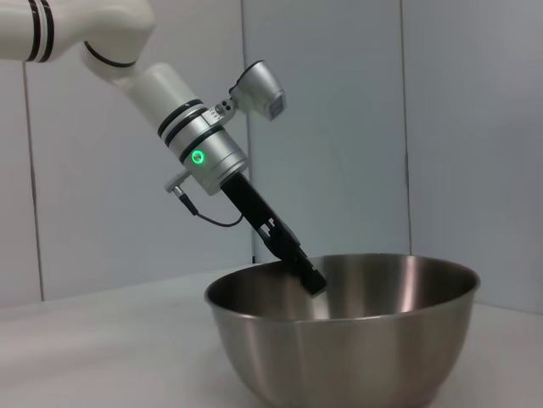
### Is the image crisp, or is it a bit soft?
It is a bit soft and slightly grainy, though the main shapes are easy to make out.

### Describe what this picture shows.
A white and silver robot arm with a black gripper reaches down into a shiny metal bowl on a white surface.

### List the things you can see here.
Robot arm, metal bowl, white table, pale wall panels

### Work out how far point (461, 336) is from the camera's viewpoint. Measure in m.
About 0.363 metres

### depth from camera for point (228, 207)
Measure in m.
About 1.002 metres

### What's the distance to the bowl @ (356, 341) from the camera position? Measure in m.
About 0.325 metres

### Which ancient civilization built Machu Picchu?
Machu Picchu was built by the Inca.

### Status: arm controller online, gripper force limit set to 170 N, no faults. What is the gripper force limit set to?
The gripper force limit is set to 170 N.

